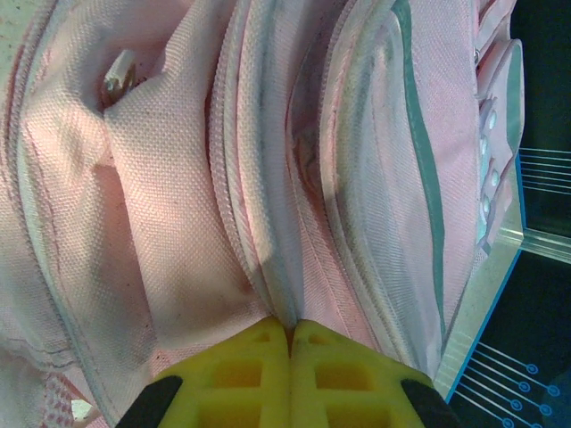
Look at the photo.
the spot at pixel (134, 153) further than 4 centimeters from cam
Yes
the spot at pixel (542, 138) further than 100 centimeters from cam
No
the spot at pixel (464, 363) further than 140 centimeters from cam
No
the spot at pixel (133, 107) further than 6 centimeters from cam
Yes
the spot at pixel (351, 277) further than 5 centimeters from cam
Yes
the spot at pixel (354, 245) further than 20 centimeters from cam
No
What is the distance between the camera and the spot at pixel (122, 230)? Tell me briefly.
Roughly 9.4 centimeters from the viewpoint.
